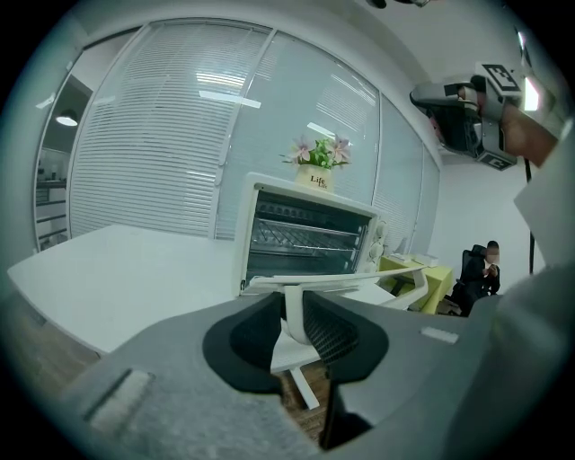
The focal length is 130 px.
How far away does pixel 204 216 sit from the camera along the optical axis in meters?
0.621

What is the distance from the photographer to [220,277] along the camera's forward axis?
1.170ft

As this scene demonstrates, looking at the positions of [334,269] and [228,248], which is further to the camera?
[228,248]

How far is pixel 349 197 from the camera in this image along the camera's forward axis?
35.97 inches

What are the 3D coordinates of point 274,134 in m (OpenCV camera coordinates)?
(-0.077, -0.510, 0.654)

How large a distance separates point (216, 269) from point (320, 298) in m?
0.398

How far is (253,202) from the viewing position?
243 millimetres

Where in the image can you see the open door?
[340,287]

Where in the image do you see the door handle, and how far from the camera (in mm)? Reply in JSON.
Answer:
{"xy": [292, 314], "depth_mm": 103}

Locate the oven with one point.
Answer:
(305,234)

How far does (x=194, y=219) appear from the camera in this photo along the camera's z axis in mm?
607

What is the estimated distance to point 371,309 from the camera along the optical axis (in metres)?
0.067

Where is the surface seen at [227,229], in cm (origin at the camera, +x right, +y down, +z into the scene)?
(-31.6, 1.0, 66.9)

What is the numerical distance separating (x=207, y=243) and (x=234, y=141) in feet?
1.709

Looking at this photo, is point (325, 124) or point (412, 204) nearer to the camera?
point (325, 124)

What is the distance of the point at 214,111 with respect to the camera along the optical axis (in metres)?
0.526

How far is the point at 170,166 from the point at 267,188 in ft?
2.156

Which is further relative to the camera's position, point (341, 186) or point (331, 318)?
point (341, 186)

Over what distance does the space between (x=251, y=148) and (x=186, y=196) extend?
1.335 ft

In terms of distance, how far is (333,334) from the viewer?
6.9cm
